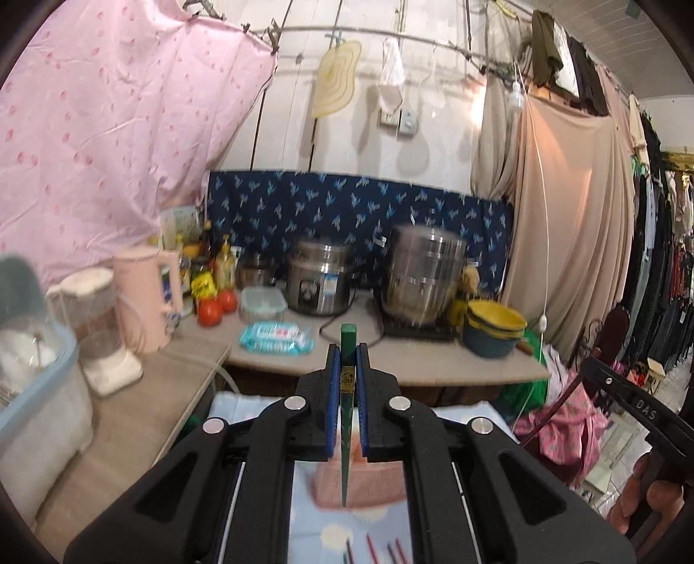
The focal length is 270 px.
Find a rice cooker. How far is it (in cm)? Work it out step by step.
Location: (319, 277)
Edge pixels: (316, 316), (325, 239)
Span in pixels = √((325 - 316)² + (316 - 239)²) = 78 px
Physical span ≈ 26.9 cm
Distance = focal length · physical span / span in pixels = 270 · 26.9 / 78 = 93.1 cm
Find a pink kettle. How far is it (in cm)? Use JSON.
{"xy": [149, 295], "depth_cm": 49.9}
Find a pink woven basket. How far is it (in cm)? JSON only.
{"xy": [372, 487], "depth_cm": 29.8}
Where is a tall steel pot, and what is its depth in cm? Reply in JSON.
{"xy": [423, 269], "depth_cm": 82.1}
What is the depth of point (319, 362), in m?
0.689
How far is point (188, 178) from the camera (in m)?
0.886
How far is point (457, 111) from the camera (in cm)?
108.3
